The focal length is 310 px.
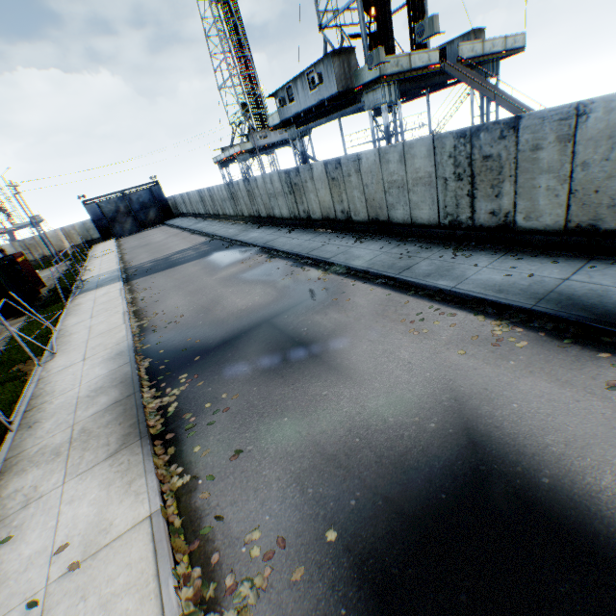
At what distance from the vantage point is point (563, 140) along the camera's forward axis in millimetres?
7117

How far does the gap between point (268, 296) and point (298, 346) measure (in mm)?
3859

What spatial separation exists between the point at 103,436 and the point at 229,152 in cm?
4667

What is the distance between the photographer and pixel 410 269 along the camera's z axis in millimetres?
9594

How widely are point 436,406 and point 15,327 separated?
19842mm

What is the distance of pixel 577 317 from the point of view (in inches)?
229

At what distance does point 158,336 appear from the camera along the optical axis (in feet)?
35.0

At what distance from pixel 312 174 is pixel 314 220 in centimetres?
260

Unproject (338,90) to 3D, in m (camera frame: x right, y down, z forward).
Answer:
(1.64, -11.74, 16.66)

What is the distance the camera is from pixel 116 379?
8328 mm

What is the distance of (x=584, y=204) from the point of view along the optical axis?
7316 mm

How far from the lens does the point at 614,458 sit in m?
3.78

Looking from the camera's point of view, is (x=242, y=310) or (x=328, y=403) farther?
(x=242, y=310)

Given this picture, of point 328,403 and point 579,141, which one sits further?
point 579,141

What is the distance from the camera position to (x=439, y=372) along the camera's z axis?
5.79m

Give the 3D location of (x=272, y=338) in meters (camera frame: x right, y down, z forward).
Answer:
(-0.97, 0.84, 8.51)

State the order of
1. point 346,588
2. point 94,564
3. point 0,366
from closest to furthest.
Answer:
point 346,588 → point 94,564 → point 0,366

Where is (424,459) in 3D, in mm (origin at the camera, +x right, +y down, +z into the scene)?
(1664, 2157, 4383)

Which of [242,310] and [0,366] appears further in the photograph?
[0,366]

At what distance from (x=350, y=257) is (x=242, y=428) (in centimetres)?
806

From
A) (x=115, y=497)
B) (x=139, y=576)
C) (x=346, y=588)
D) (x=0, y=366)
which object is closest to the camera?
(x=346, y=588)

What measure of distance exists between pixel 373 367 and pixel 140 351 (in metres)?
7.69

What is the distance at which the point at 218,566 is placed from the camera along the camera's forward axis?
3871mm
